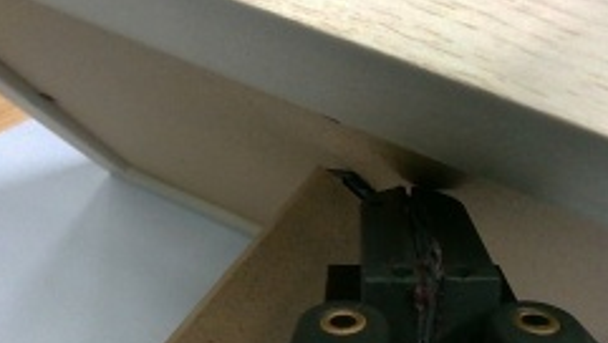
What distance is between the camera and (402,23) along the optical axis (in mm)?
66

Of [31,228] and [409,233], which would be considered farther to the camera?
[31,228]

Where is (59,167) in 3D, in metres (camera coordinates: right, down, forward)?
(-0.125, -0.001, 0.295)

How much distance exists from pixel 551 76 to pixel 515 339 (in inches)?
1.45

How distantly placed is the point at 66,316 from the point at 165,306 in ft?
0.131

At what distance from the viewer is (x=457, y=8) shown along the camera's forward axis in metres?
0.066

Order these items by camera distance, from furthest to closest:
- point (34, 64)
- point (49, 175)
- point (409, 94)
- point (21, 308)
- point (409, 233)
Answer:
1. point (49, 175)
2. point (21, 308)
3. point (34, 64)
4. point (409, 233)
5. point (409, 94)

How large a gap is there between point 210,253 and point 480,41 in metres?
0.212

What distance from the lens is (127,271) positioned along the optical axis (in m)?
0.252

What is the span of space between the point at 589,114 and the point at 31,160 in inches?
11.34

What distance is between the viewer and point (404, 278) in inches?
3.13

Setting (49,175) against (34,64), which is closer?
(34,64)

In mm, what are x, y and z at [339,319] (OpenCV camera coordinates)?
(5, 20, 73)

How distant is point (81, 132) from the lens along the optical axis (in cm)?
24.7

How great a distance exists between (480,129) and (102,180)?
0.248 meters

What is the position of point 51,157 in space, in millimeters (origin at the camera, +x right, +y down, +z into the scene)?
(-130, -6, 300)

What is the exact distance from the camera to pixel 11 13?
16.2 cm

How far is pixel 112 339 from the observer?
0.228 metres

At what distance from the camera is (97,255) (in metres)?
0.257

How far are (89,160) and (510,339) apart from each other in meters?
0.272

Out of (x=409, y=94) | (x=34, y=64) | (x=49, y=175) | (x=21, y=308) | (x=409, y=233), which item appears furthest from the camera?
(x=49, y=175)

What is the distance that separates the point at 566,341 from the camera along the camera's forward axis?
65mm

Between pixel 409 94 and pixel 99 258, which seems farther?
pixel 99 258
